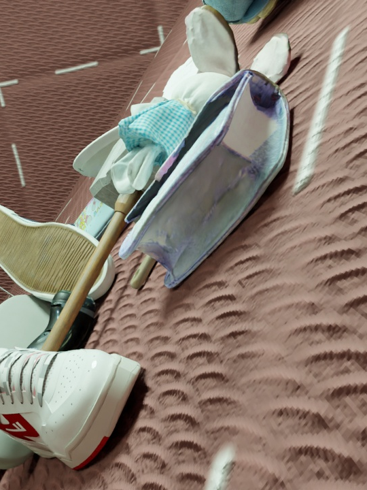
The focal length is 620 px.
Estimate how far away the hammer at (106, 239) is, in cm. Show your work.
Edges: (153, 150), (50, 351)
Real size across the line of sight ≈ 25.3 cm
Size in the image = √((153 - 50)² + (351 - 150)²) = 226 px
Depth = focal length · real size / size in the image = 620 · 25.3 / 226 = 69.4 cm
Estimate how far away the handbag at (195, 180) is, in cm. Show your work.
Edges: (255, 71), (125, 258)
Real size across the line of sight ≈ 18.9 cm
Size in the image = √((255 - 125)² + (258 - 71)²) = 228 px
Depth = focal length · real size / size in the image = 620 · 18.9 / 228 = 51.4 cm
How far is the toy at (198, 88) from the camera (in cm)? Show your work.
Edges: (115, 184), (289, 42)
Real size across the line of sight ≈ 22.1 cm
Size in the image = √((289 - 115)² + (184 - 42)²) = 225 px
Depth = focal length · real size / size in the image = 620 · 22.1 / 225 = 60.9 cm
